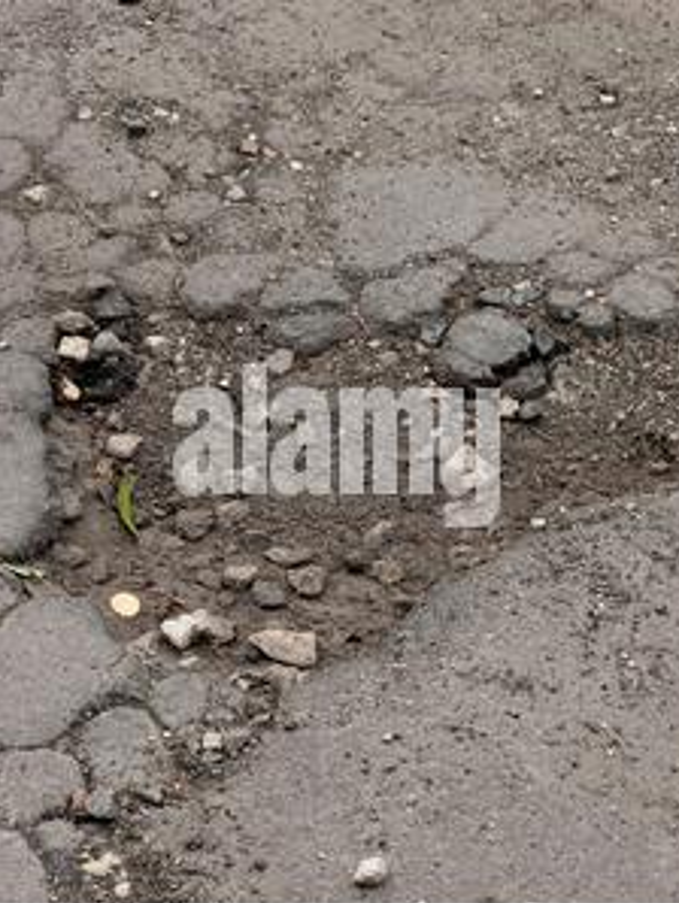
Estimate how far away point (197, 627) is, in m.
3.18
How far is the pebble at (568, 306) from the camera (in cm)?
381.4
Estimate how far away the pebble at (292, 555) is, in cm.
335.5
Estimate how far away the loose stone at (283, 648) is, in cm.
317.4
